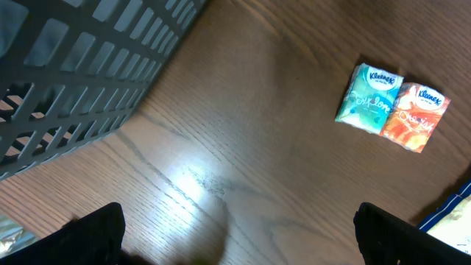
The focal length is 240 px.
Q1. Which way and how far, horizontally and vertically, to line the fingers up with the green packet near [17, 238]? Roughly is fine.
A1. 337 millimetres left, 232 millimetres down.

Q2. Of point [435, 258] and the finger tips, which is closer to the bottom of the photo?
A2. Point [435, 258].

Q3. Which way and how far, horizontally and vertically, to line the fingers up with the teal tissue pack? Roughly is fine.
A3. 165 millimetres right, 0 millimetres up.

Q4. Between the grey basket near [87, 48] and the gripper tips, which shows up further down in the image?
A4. The gripper tips.

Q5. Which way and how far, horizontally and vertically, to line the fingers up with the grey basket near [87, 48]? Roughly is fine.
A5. 96 millimetres left, 54 millimetres up.

